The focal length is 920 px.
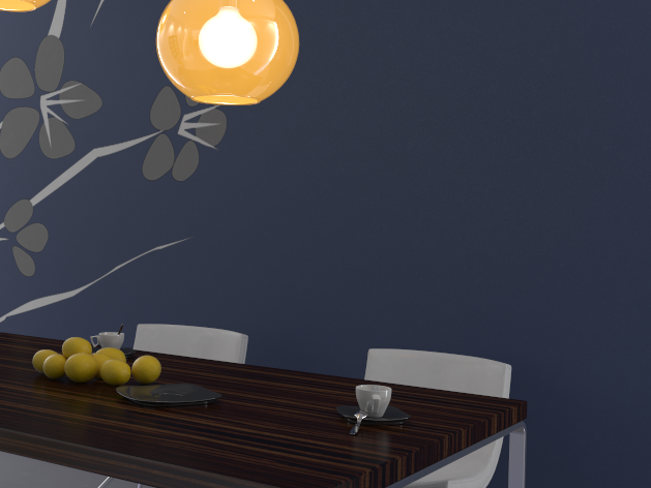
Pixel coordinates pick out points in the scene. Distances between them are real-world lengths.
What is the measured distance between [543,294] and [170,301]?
5.72 feet

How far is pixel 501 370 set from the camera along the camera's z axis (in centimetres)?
305

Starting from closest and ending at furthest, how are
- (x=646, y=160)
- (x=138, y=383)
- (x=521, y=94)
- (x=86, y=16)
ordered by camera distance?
(x=138, y=383) < (x=646, y=160) < (x=521, y=94) < (x=86, y=16)

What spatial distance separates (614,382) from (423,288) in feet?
2.54

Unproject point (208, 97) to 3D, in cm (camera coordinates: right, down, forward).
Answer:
(-31, -38, 237)

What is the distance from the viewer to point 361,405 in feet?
6.91

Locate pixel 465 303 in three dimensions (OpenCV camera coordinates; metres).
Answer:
(0.53, 0.23, 3.57)

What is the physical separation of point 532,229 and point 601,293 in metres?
0.33

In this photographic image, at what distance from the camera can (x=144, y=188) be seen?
436 cm

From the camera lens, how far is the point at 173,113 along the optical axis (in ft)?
14.0

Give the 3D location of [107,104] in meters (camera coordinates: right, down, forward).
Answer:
(-1.09, -0.69, 4.49)

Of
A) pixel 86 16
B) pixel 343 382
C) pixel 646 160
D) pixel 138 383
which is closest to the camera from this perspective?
pixel 138 383

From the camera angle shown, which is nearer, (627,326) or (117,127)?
(627,326)

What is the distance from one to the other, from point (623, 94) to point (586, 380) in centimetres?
102

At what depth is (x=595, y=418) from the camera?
333 centimetres

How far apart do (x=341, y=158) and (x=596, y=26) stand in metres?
1.12

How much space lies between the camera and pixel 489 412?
7.50 ft

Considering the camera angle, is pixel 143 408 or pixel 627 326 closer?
pixel 143 408

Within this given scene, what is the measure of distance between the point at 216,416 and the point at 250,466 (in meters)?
0.44

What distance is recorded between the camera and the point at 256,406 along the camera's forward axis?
221 cm

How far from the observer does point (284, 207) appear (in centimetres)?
397

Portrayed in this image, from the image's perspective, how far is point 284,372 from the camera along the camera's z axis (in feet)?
9.06
